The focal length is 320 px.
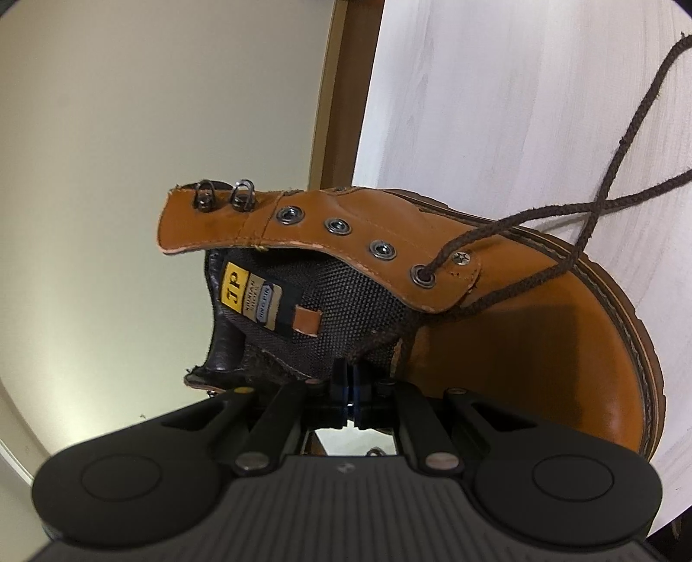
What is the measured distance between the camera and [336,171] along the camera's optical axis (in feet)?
5.085

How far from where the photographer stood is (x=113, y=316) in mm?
1438

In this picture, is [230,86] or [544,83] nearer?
[544,83]

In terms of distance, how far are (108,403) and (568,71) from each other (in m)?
2.502

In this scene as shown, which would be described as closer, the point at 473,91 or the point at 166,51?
the point at 473,91

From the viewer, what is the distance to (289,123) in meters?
1.439

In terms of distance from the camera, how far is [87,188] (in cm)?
106.5

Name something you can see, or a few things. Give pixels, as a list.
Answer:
- loose lace [606, 182]

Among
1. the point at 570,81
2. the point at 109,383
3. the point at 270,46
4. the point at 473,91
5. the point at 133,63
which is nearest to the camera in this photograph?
the point at 570,81

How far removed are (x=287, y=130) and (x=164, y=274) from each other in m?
0.986

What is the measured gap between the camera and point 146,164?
1183 millimetres

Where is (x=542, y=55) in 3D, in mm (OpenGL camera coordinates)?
(126, 158, -137)

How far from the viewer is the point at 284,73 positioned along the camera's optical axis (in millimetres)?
1275

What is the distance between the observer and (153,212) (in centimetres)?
131.5

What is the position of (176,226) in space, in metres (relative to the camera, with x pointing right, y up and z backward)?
(-0.117, 0.047, -0.190)

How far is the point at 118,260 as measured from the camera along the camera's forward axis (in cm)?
132.2

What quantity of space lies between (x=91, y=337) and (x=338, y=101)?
6.206 ft

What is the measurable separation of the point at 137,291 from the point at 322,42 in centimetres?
162.3
